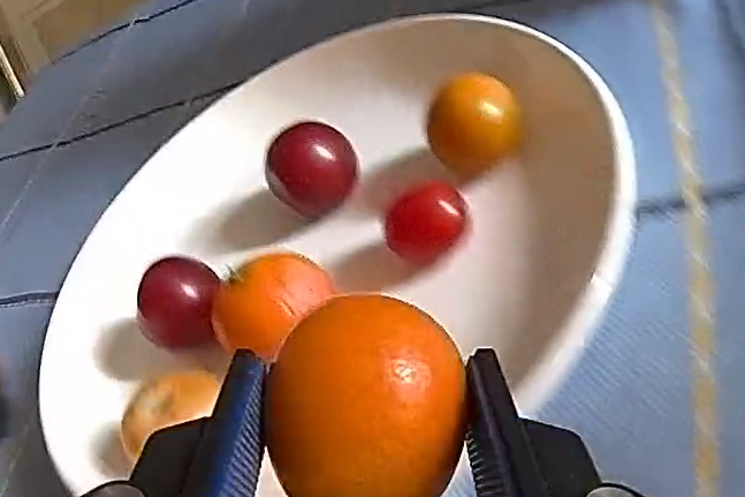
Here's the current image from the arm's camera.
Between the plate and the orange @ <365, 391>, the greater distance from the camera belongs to the plate.
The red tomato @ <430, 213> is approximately 3 centimetres in width.
